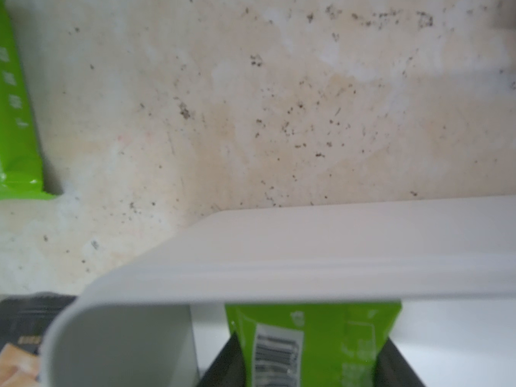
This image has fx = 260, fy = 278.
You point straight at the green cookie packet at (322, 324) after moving 7 millimeters to the right and 25 millimeters up.
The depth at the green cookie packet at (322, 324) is 69 millimeters.
